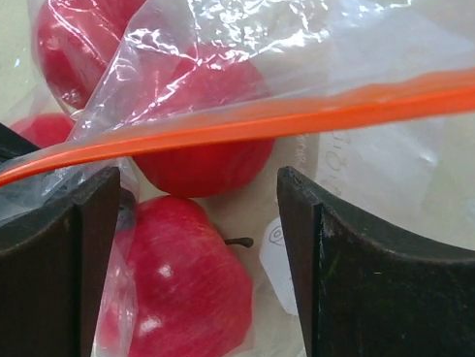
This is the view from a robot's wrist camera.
After mirroring the image left-to-right, is the red fruit at 87,12 on the right or left side?

right

If the red fruit at 87,12 were knocked straight sideways toward the closer of the photo's left and right edges, which edge would it head for, right or left?

left

